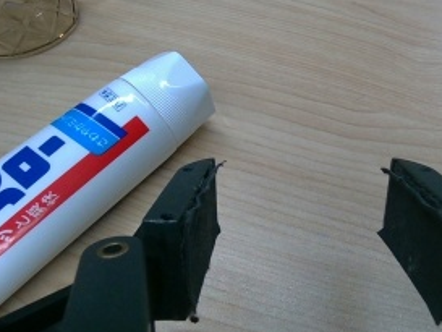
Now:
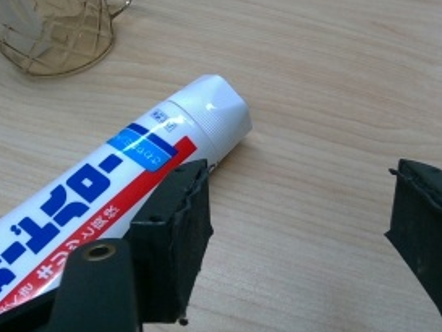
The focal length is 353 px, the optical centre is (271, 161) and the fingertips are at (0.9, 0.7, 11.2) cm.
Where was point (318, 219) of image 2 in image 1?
[283, 207]
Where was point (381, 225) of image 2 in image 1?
[352, 214]
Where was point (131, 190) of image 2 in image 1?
[74, 174]
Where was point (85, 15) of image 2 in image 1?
out of view
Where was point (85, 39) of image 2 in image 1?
[43, 18]
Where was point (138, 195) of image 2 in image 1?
[82, 180]
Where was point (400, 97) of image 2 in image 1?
[378, 80]
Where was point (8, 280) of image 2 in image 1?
out of view
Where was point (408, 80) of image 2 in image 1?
[387, 61]
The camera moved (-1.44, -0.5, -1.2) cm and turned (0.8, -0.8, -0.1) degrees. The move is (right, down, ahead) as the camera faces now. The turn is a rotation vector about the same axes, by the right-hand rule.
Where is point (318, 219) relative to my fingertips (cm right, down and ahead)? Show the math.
In image 1: (283, 207)
Lens distortion: small
Corrected for the turn = (283, 207) rotated by (-0.8, 0.8, 0.1) degrees = (288, 212)
Shift in x = 288 - 318 = -30 px
Pixels from centre = 288 - 271 = 17 px
Depth = (focal length * move right - pixels from centre * move ahead) / shift = (353 * (-1.44) - 17 * (-1.2)) / (-30) = (-508.32 - (-20.4)) / (-30) = -487.92 / (-30) = 16.3 cm
Right of the camera = (x - centre x) * depth / focal length = (318 - 271) * 16.3 / 353 = 2.2 cm
Down from the camera = (y - centre y) * depth / focal length = (219 - 161) * 16.3 / 353 = 2.7 cm
Offset = (right, down, depth) - fingertips = (2.2, 2.7, 16.3) - (0.9, 0.7, 11.2) = (1.3, 2.0, 5.1) cm
Between the fingers? no
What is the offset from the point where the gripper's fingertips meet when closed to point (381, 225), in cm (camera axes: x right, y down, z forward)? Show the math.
In image 1: (352, 214)
Lens distortion: small
Corrected for the turn = (352, 214) rotated by (-0.8, 0.8, 0.1) degrees = (357, 219)
Shift in x = 357 - 381 = -24 px
Pixels from centre = 357 - 271 = 86 px
Depth = (focal length * move right - pixels from centre * move ahead) / shift = (353 * (-1.44) - 86 * (-1.2)) / (-24) = (-508.32 - (-103.2)) / (-24) = -405.12 / (-24) = 16.9 cm
Right of the camera = (x - centre x) * depth / focal length = (381 - 271) * 16.9 / 353 = 5.3 cm
Down from the camera = (y - centre y) * depth / focal length = (225 - 161) * 16.9 / 353 = 3.1 cm
Offset = (right, down, depth) - fingertips = (5.3, 3.1, 16.9) - (0.9, 0.7, 11.2) = (4.4, 2.4, 5.7) cm
Between the fingers? no
